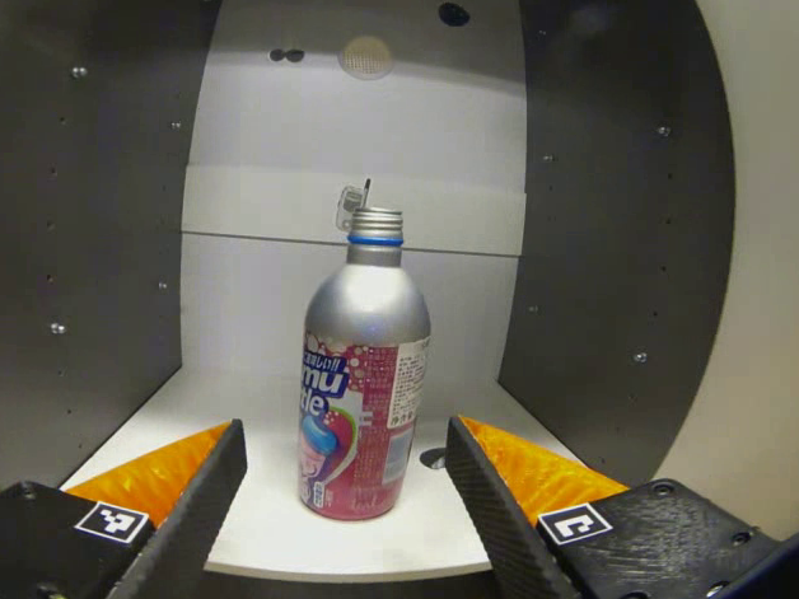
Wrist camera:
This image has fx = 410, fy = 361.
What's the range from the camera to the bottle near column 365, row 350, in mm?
164

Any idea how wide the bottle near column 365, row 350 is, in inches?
2.2

